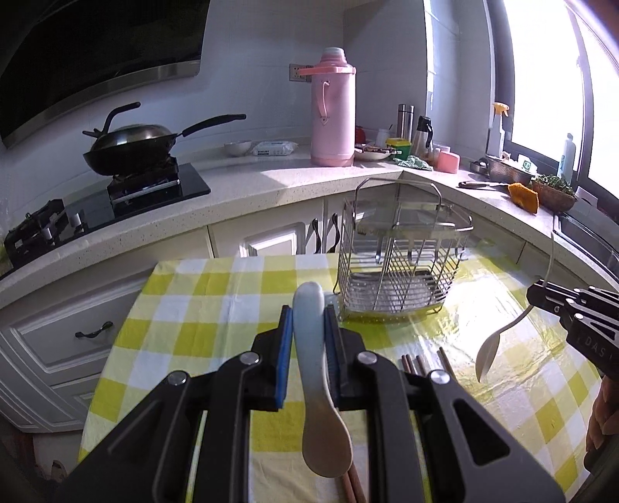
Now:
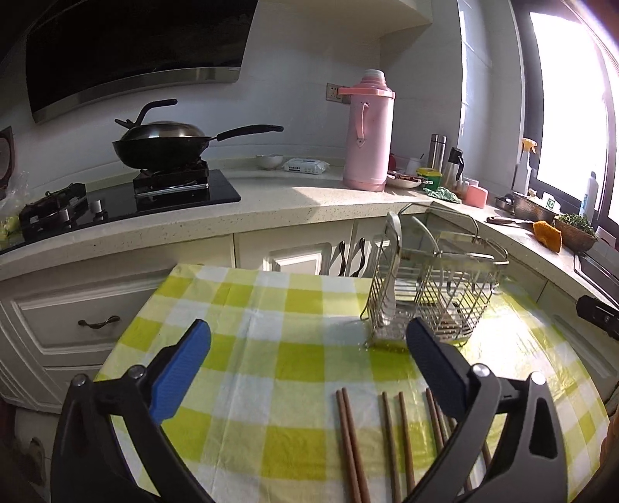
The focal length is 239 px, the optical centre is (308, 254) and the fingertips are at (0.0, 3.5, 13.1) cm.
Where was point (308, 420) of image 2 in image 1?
[289, 394]
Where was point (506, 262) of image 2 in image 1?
[470, 228]
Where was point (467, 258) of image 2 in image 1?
[427, 227]
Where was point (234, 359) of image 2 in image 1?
[218, 344]
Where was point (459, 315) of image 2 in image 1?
[428, 282]
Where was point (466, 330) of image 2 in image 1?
[439, 296]
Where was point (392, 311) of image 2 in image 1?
[361, 284]
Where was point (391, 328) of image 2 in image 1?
[362, 300]
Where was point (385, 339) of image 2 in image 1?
[357, 311]
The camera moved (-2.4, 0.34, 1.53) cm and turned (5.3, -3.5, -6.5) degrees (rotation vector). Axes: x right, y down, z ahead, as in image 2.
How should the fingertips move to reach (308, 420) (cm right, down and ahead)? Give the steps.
Same point in image 1: (289, 394)
Lens distortion: too large to triangulate
Estimated depth: about 19.4 cm
Right of the camera: about 0.0 cm
Down from the camera: about 16.3 cm
Offset = (right, down, depth) - fingertips = (0.0, 16.3, 19.4) - (0.0, 3.5, 13.1) = (0.0, 12.8, 6.3) cm
Between the fingers? no
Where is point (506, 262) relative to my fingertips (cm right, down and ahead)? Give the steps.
Same point in image 1: (470, 228)
Lens distortion: too large to triangulate
Estimated depth: about 20.4 cm
Right of the camera: about 22.8 cm
Down from the camera: about 0.9 cm
Offset = (right, down, depth) - fingertips = (22.8, 0.9, 20.4) - (0.0, 3.5, 13.1) = (22.8, -2.6, 7.3) cm
Between the fingers? no
